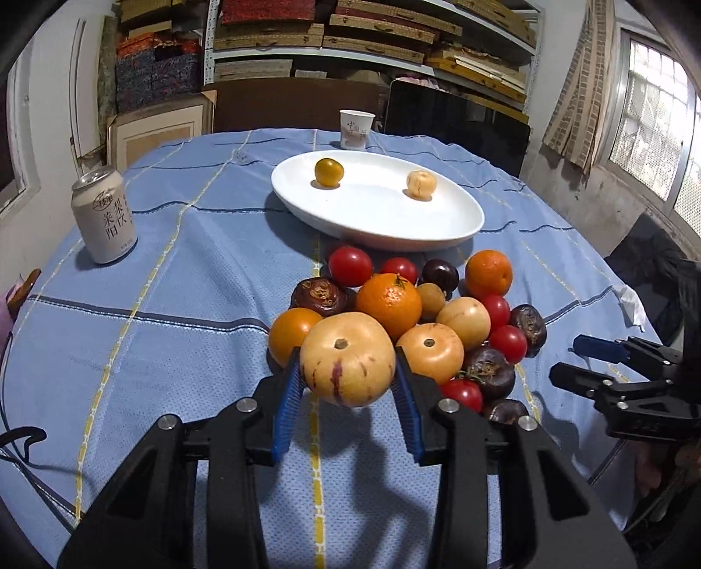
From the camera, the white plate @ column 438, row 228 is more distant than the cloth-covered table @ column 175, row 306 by 12.0 cm.
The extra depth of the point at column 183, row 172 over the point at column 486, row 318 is 19.1 cm.
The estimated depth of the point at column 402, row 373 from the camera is 9.6 cm.
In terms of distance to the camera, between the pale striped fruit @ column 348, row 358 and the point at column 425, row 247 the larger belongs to the point at column 425, row 247.
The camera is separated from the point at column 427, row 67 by 105.0 cm.
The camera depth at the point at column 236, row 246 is 23.6 cm.
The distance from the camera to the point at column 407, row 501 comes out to 10.6 cm.
